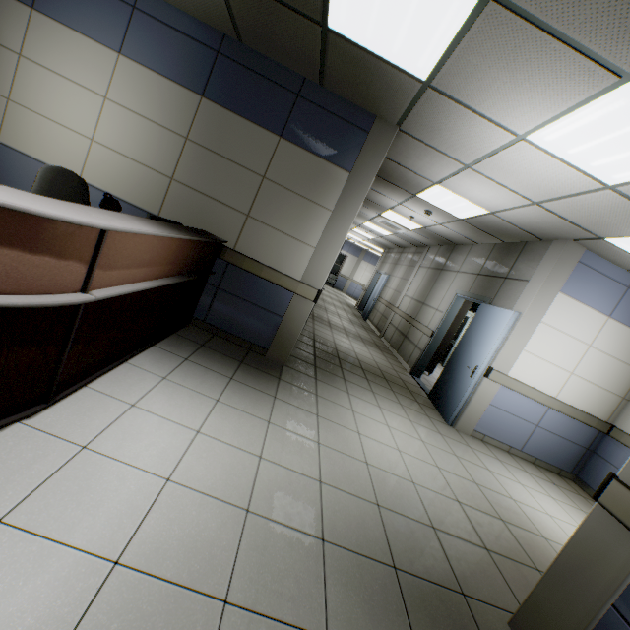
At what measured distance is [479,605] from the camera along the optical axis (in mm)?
1999

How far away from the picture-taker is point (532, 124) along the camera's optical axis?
266 cm

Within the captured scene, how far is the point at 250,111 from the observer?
3.72m

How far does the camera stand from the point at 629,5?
5.12ft

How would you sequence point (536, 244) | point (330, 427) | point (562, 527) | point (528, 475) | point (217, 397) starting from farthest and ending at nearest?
1. point (536, 244)
2. point (528, 475)
3. point (562, 527)
4. point (330, 427)
5. point (217, 397)

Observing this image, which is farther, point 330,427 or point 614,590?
point 330,427

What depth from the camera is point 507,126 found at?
2.83 meters

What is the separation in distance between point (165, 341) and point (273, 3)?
10.8ft

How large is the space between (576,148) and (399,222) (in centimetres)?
607

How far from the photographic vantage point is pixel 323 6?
2498 mm

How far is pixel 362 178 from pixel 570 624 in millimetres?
4040

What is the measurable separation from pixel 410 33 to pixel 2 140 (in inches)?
182

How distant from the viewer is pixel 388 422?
4090 millimetres

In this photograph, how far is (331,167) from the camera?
385 cm

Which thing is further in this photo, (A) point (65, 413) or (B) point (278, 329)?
(B) point (278, 329)

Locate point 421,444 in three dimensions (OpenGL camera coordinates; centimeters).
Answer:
(133, -161, -393)

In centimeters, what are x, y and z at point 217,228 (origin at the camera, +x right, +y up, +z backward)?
(-123, 109, -397)

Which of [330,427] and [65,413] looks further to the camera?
[330,427]

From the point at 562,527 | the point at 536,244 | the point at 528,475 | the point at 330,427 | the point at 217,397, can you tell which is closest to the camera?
the point at 217,397

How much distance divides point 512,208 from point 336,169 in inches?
103

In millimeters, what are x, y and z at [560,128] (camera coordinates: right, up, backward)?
(1992, 1513, -2555)

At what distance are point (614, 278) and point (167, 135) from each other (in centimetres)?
647

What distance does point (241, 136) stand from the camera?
3.77 meters
